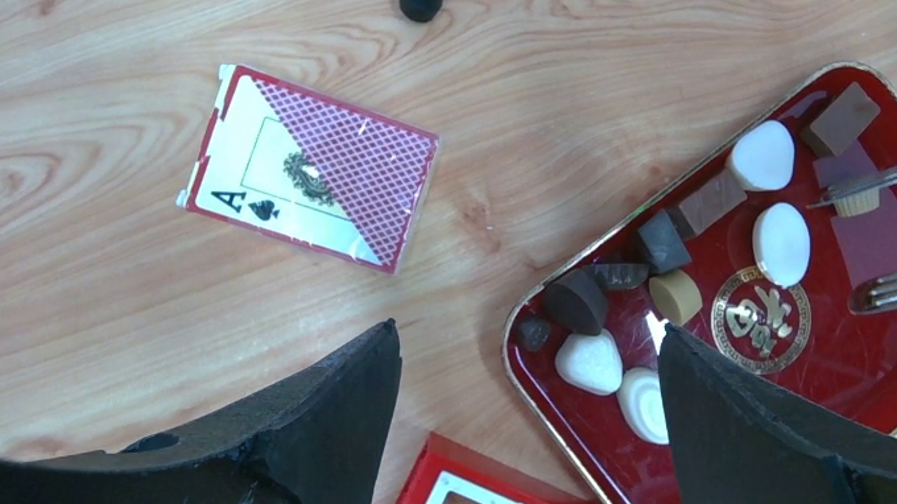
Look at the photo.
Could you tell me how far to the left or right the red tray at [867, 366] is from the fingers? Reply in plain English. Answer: 177 millimetres right, more or less.
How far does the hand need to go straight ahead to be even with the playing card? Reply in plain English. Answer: About 103 millimetres along the axis.
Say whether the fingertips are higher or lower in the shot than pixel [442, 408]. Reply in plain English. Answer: The fingertips are higher in the shot.
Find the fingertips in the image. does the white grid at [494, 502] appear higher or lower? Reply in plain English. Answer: The white grid at [494, 502] is lower in the image.
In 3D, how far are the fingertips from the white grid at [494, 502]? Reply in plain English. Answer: I estimate 121 millimetres.
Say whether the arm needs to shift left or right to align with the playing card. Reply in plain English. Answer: Left, I think.
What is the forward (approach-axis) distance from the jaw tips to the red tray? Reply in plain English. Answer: Something like 68 millimetres.
